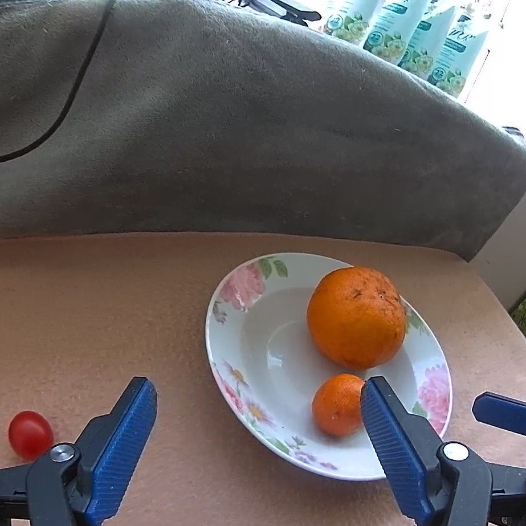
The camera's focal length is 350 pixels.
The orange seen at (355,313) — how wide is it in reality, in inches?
Around 2.6 in, I'd say.
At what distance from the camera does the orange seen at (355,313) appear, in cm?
20.9 cm or so.
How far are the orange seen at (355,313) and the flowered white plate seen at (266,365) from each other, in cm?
6.5 cm or so.
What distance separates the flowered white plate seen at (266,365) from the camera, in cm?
Roughly 22.1 cm.
